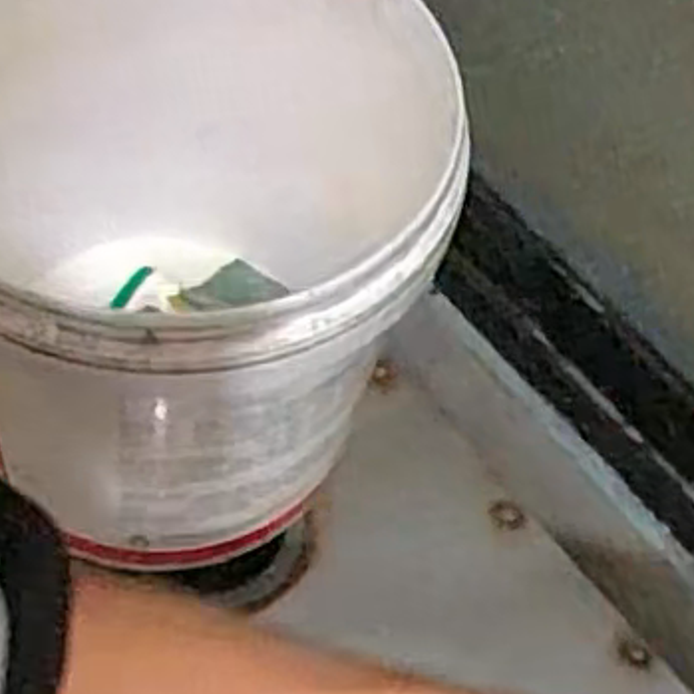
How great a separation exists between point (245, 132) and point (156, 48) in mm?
86

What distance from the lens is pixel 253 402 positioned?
58.8 centimetres

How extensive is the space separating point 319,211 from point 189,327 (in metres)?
0.352

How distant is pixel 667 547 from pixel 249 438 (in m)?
0.397

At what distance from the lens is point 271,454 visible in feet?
2.214

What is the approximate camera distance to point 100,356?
0.533 meters

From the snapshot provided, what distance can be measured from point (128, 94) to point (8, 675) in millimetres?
493

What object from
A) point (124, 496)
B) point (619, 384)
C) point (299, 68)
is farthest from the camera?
point (619, 384)

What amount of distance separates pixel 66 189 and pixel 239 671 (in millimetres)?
543

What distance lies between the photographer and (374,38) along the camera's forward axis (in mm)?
720

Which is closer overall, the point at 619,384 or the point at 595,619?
the point at 595,619

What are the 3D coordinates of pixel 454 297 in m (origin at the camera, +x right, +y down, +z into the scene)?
(0.082, -0.039, 0.945)

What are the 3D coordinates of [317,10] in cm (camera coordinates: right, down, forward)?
(-1.8, -20.0, 71.4)

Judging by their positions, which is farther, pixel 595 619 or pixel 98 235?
pixel 98 235

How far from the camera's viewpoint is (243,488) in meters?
0.701

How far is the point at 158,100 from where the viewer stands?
2.664ft

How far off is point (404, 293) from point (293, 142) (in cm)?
27.2

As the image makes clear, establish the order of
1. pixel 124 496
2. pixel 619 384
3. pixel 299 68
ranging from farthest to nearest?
pixel 619 384
pixel 299 68
pixel 124 496

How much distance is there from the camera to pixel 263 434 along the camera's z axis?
2.093ft

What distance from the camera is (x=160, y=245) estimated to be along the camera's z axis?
904 millimetres

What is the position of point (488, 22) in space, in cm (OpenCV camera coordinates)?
(8.8, -20.4, 76.4)

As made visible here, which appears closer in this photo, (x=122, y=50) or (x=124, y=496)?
(x=124, y=496)

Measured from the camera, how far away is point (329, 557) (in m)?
0.833
